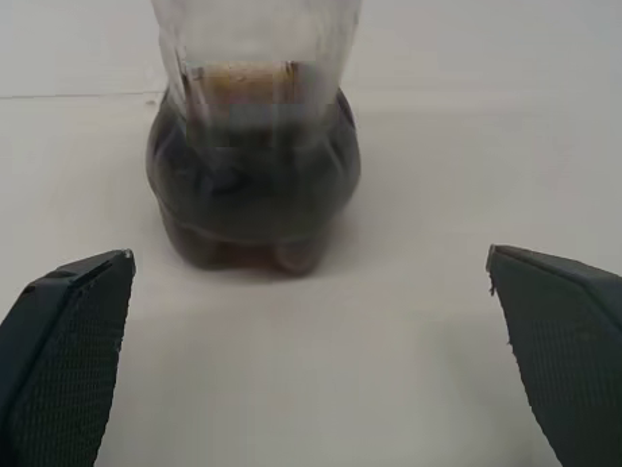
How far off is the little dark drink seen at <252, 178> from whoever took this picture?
approx. 4.3in

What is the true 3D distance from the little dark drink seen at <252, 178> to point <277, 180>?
approx. 0.2in

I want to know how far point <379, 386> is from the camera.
approx. 4.4in

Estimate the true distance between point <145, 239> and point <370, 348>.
approx. 2.5in

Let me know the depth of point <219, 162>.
approx. 4.3in

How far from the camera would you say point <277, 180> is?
approx. 4.4in

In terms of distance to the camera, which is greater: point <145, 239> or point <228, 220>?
point <145, 239>

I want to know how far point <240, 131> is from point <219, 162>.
approx. 0.3in

